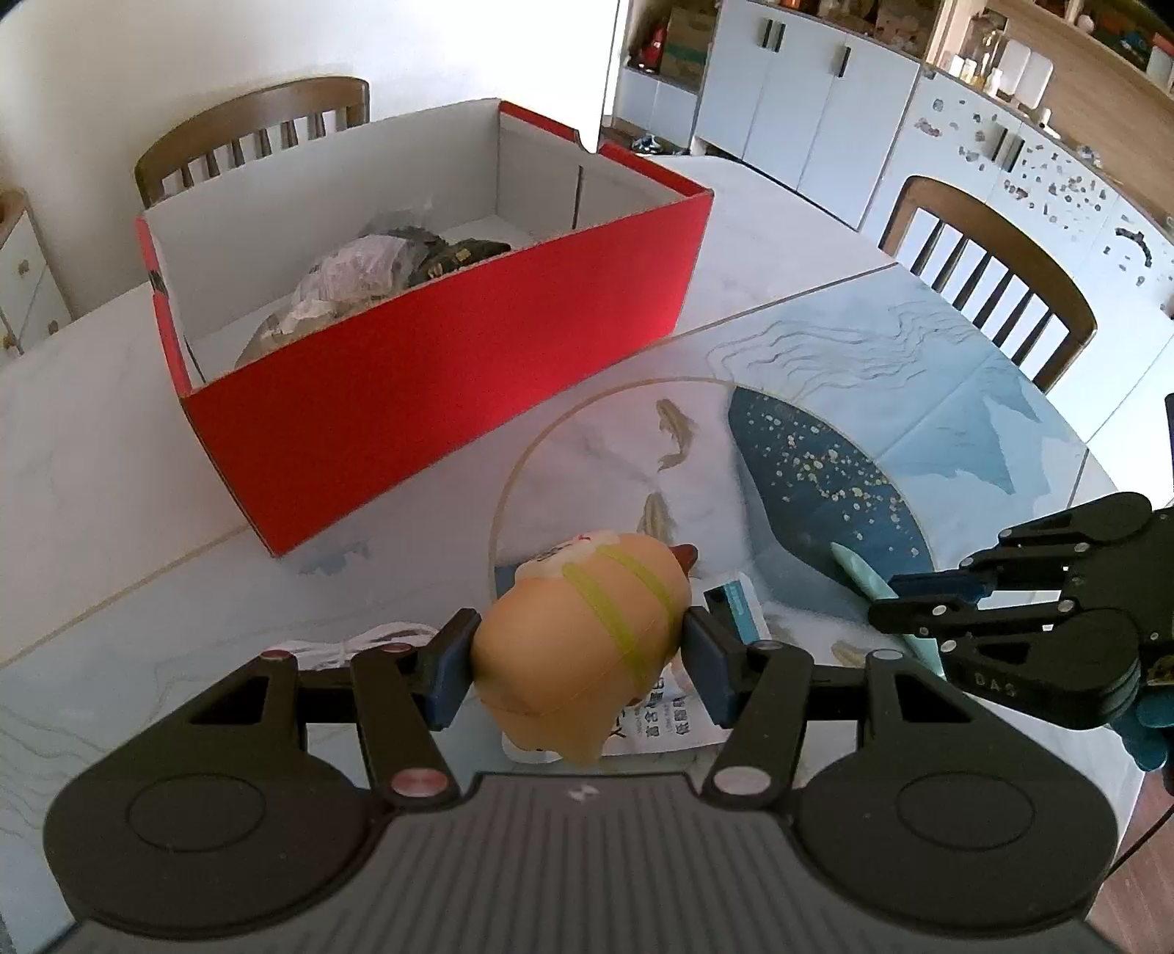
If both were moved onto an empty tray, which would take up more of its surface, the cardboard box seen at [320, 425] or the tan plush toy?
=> the cardboard box
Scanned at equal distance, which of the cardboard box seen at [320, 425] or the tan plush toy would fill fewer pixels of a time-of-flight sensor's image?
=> the tan plush toy
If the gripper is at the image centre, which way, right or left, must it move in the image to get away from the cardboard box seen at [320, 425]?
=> right
